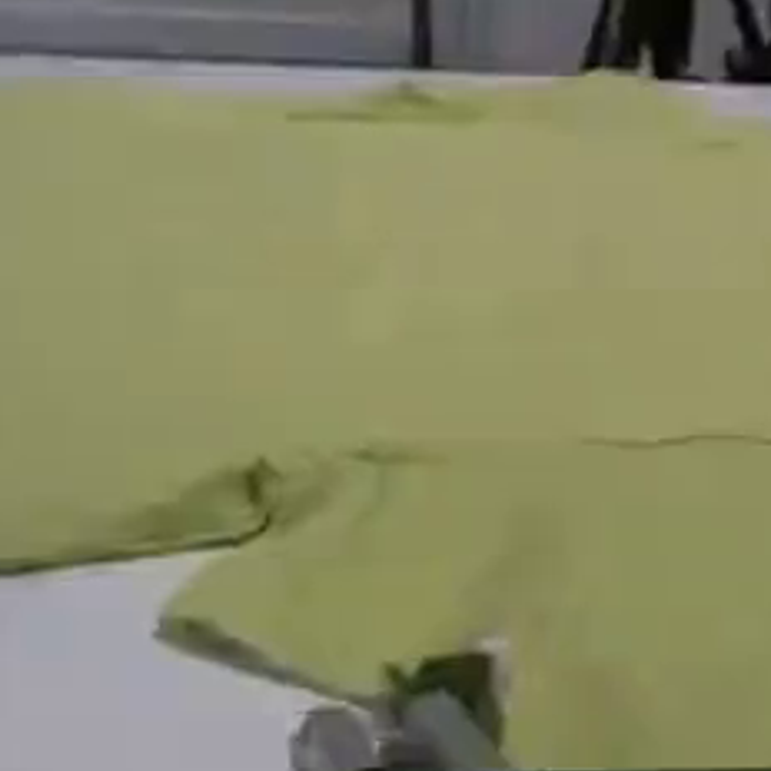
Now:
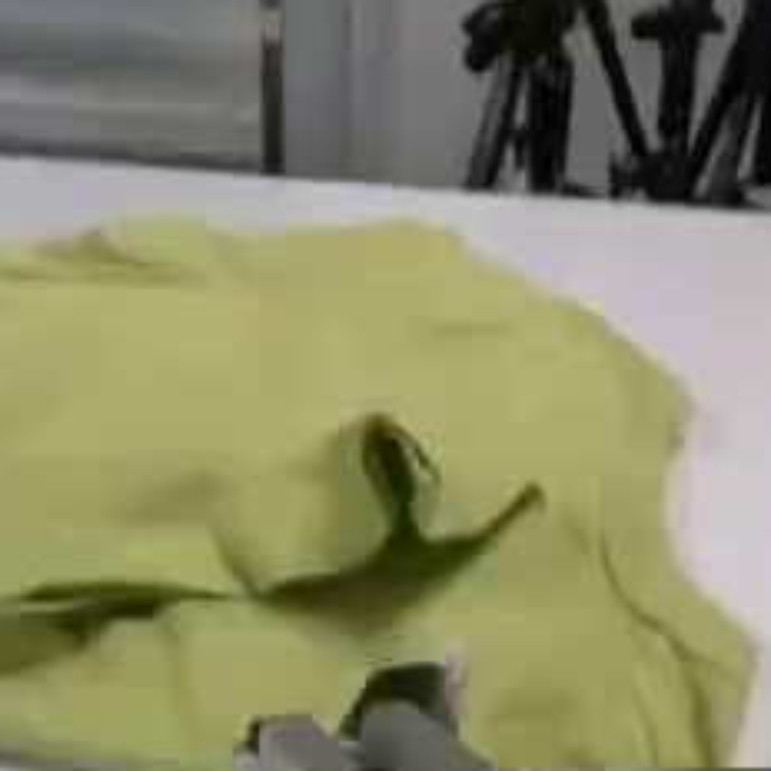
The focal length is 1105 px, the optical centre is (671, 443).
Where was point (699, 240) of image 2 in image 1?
out of view
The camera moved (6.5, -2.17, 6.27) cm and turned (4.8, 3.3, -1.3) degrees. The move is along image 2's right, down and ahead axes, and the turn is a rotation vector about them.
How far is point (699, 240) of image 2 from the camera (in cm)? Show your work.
In image 1: out of view, so can't triangulate
Depth by eye: about 61.8 cm
